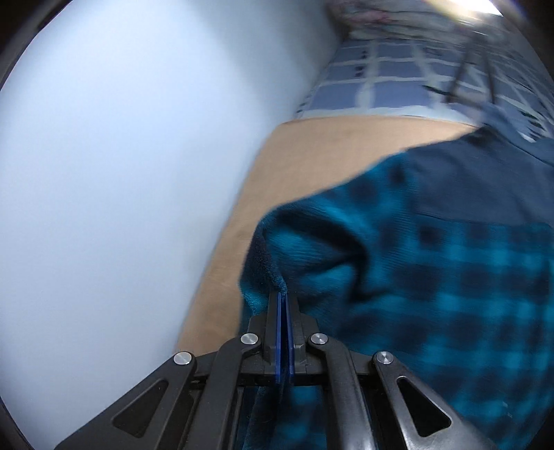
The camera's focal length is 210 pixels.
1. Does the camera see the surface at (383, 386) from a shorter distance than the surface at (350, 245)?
Yes.
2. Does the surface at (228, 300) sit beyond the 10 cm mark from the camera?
Yes.
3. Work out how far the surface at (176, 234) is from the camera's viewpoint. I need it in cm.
27.7 cm.
